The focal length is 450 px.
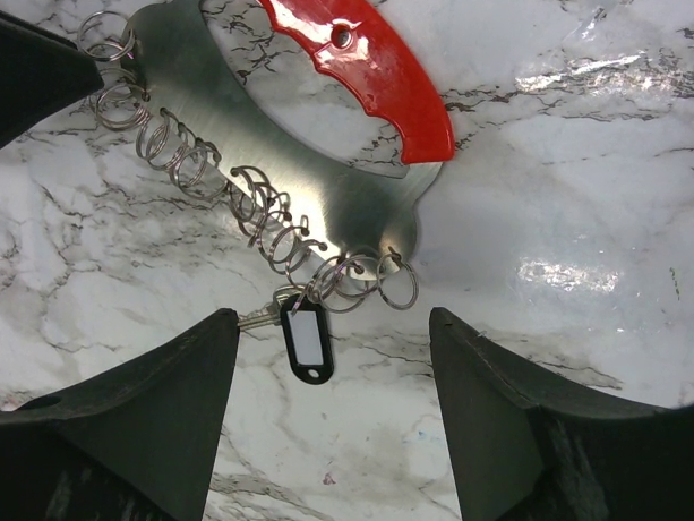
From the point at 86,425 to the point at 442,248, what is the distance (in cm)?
14.5

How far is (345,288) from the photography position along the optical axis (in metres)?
0.201

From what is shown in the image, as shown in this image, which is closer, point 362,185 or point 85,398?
point 85,398

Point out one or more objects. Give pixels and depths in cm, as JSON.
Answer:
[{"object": "end key", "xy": [259, 317], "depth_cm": 21.7}]

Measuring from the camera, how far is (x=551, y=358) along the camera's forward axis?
186 millimetres

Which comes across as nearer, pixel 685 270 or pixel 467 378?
pixel 467 378

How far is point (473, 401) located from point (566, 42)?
0.125m

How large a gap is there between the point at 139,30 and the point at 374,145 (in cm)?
11.1

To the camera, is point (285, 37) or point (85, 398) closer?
point (85, 398)

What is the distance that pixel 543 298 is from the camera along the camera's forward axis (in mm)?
179

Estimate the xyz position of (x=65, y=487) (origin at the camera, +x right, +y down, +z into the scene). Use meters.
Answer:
(-0.038, 0.031, 0.060)

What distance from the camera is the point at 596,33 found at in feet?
0.474

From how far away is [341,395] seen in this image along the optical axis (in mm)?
222

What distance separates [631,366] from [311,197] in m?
0.149

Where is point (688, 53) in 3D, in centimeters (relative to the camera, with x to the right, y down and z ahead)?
(10.9, -6.6, 14.0)

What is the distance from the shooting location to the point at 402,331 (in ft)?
0.658

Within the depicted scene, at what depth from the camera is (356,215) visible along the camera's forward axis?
187 mm

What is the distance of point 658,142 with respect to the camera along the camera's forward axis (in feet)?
0.493
